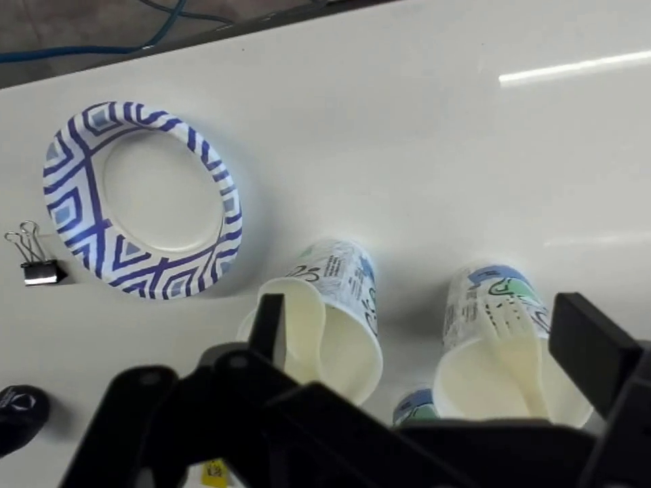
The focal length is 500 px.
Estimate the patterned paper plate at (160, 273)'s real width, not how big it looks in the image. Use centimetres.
about 15.2 cm
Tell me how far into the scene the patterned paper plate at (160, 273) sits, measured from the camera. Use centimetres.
about 39.2 cm
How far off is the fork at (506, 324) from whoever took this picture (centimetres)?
about 26.7 cm
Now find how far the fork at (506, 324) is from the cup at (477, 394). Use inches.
about 2.4 in
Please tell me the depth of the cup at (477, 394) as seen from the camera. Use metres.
about 0.304 m
